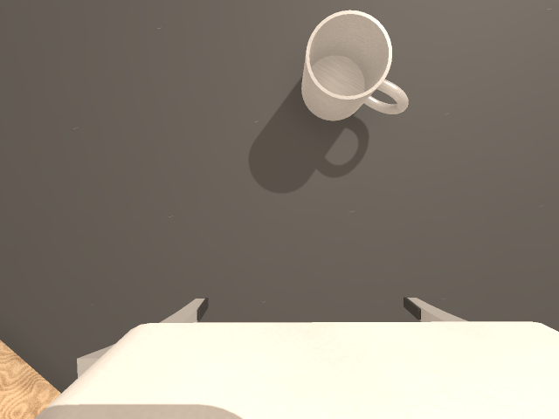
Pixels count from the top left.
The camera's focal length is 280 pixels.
Is the mug at (348, 67) less than 7 inches from where the fingers end?
(1) No (2) Yes
(1)
Determine the left-right offset of the surface at (346, 3) from the fingertips.
(1) 2.5 inches to the left (2) 2.5 inches to the right
(2)
How far is it from the fingertips to the surface at (437, 29)?
(1) 8.2 inches (2) 13.6 inches (3) 22.6 inches
(2)
How far to the left or right of where the gripper is pointing is the surface at (121, 116)?
(1) 7.9 inches to the left (2) 7.9 inches to the right
(1)
Along the approach direction, how far is the surface at (346, 3) past the fingertips?
(1) 33.7 inches (2) 7.4 inches (3) 15.8 inches
(2)
What's the remaining forward stroke to the surface at (121, 116)?
(1) 7.9 inches (2) 4.0 inches
(1)
In its own camera frame, must the tool tip rise or drop to point straight at the surface at (121, 116)?
(1) down (2) up
(2)
